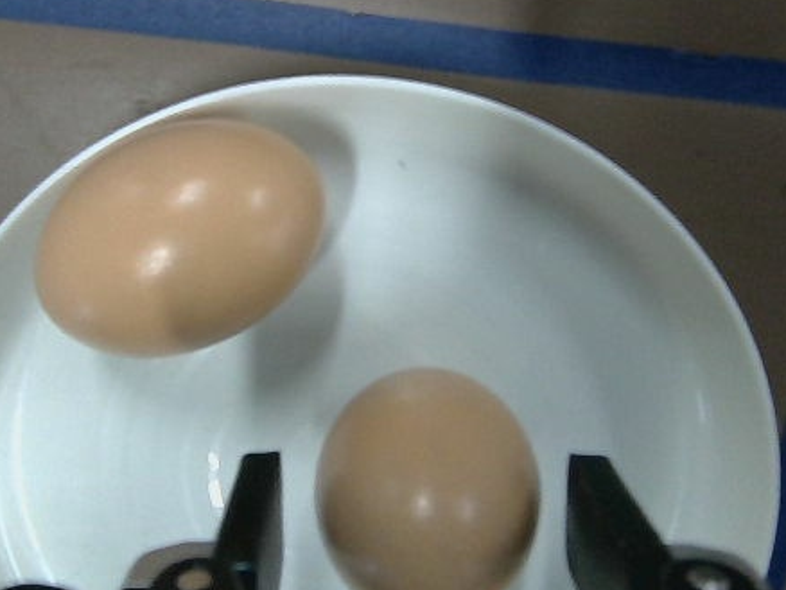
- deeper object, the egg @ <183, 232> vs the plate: The plate.
